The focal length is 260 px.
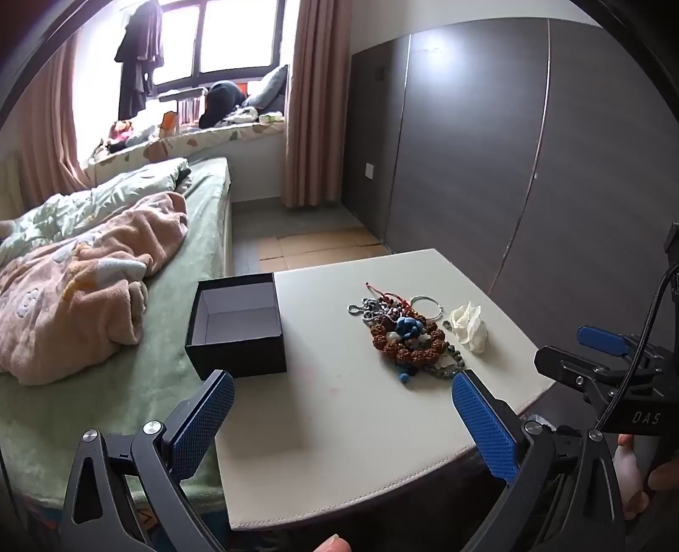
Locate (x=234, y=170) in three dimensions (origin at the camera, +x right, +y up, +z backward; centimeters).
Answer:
(-73.3, 85.6, -153.7)

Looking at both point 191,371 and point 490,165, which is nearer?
point 191,371

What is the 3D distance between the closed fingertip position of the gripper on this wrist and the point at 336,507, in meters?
0.152

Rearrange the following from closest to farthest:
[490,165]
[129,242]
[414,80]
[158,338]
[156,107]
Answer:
[158,338]
[129,242]
[490,165]
[414,80]
[156,107]

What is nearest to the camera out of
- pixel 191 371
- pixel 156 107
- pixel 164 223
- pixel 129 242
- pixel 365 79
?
pixel 191 371

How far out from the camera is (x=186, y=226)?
0.575m

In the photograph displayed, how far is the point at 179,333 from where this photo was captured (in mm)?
312

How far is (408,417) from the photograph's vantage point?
24.8 centimetres

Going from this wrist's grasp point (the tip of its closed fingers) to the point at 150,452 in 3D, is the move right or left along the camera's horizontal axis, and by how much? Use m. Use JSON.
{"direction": "left", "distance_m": 0.054}

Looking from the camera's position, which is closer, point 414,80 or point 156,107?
point 414,80

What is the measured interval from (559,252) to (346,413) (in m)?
0.677

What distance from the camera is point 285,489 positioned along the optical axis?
18.0cm

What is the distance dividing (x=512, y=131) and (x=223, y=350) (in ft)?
2.898

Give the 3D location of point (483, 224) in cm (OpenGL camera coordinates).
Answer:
(47.9, 23.6, -76.4)

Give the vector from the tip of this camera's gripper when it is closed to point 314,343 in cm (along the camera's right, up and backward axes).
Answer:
(-3.4, -2.6, -19.2)

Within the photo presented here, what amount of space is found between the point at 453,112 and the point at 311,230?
1068mm

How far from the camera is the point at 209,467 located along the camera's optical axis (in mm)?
187

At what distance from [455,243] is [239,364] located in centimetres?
89.8

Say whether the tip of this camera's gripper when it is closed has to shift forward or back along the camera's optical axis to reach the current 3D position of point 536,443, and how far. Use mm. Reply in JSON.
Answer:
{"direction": "back", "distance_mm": 79}

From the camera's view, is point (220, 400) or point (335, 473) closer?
point (220, 400)

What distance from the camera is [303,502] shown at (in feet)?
0.564

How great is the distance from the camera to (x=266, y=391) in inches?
10.33

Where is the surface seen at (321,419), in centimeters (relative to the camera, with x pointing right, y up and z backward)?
(-2.1, -12.5, -24.2)

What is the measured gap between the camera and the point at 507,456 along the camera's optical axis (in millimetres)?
56

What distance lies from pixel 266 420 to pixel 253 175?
1.769 metres

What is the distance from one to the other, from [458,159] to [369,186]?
2.486 ft

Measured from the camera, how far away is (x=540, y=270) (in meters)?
0.584
